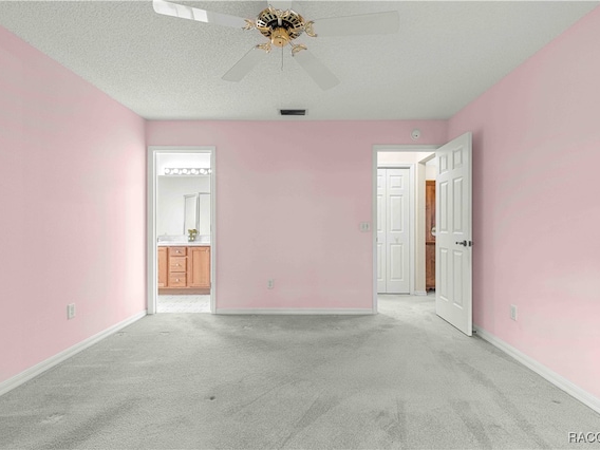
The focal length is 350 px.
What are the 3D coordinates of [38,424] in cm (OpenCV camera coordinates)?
(-142, 108, 193)

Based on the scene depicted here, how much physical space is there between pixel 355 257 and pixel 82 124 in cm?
311

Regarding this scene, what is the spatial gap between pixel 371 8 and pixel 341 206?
2462mm

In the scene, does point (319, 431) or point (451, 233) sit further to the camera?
point (451, 233)

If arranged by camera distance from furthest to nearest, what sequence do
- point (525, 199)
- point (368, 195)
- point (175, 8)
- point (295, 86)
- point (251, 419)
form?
1. point (368, 195)
2. point (295, 86)
3. point (525, 199)
4. point (251, 419)
5. point (175, 8)

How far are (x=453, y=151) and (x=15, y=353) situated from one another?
4092mm

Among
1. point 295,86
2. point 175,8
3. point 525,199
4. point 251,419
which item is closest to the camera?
point 175,8

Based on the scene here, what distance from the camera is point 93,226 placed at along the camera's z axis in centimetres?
331

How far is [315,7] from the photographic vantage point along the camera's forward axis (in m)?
2.04

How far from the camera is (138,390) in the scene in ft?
7.57

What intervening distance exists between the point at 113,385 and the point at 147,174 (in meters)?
2.66

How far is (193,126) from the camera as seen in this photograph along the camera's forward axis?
14.2 ft

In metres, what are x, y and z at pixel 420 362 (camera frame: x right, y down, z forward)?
(0.95, 1.08, 2.70)

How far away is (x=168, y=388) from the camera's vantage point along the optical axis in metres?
2.33

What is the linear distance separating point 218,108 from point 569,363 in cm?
379

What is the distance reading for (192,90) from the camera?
331cm

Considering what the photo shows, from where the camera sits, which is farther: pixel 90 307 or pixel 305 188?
pixel 305 188

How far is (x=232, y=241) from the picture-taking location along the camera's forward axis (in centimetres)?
430

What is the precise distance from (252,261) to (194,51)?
8.01 feet

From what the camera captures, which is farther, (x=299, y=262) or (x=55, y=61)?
(x=299, y=262)

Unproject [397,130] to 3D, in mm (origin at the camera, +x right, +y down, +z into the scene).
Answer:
(1204, -1161, 4252)

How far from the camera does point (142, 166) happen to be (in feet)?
14.0

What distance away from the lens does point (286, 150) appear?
4.28 metres
